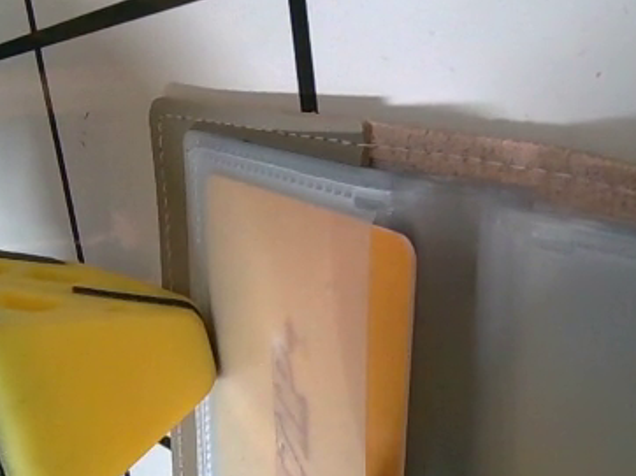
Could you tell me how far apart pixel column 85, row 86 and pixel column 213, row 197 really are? 5.9 centimetres
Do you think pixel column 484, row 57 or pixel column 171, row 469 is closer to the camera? Pixel column 484, row 57
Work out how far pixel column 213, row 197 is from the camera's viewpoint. 12.6 centimetres
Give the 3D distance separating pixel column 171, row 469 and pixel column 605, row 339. 13.6 centimetres
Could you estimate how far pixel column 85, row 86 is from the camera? 16.5 centimetres
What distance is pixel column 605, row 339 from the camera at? 7.1 centimetres
